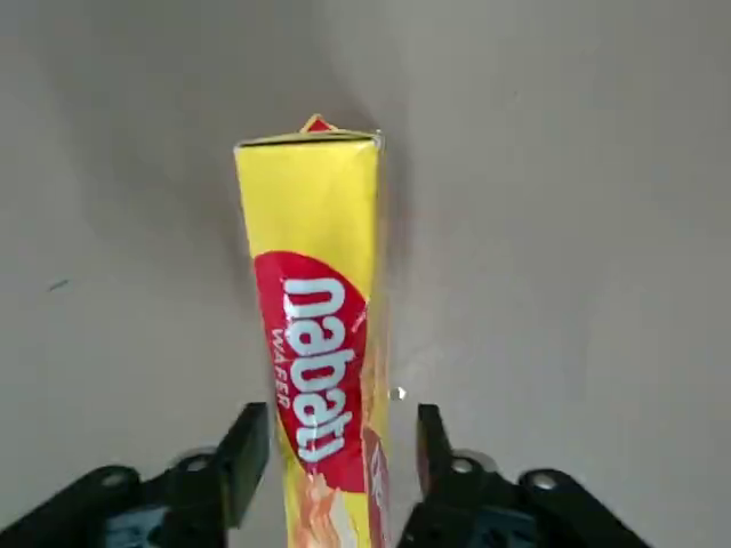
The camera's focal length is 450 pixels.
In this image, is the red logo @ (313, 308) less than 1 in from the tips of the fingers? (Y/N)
N
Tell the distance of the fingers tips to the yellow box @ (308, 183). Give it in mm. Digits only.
89
